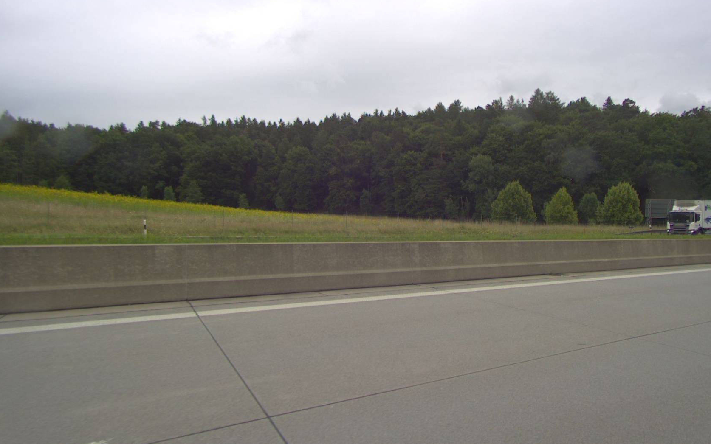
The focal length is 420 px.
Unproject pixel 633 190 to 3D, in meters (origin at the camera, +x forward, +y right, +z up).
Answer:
(64.93, 43.62, 4.75)

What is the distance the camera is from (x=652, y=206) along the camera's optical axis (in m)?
55.8

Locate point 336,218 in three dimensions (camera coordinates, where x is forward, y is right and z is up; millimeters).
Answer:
(40885, -1886, 309)

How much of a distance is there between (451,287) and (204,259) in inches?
197

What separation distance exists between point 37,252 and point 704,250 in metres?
22.4

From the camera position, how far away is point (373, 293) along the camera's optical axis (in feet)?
26.4

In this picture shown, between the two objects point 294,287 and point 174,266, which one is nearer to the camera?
point 174,266

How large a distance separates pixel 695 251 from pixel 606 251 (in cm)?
617

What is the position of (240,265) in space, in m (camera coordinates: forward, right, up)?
(8.13, -2.23, -0.82)

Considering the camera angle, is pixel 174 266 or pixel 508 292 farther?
pixel 508 292

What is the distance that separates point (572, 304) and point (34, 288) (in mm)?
8778

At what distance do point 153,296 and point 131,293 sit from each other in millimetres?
366

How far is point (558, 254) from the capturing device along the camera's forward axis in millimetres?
12827

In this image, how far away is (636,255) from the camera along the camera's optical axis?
14.8 m

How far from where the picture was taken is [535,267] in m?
12.1

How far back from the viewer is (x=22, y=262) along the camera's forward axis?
6.50 metres

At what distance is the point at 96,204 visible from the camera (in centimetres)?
3565

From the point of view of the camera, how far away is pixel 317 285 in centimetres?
880

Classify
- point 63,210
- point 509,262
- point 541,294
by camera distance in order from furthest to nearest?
point 63,210, point 509,262, point 541,294

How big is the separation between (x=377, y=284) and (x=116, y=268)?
16.7ft

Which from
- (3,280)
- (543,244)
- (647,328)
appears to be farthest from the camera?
(543,244)

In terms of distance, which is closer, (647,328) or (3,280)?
(647,328)

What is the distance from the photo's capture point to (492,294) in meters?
8.07
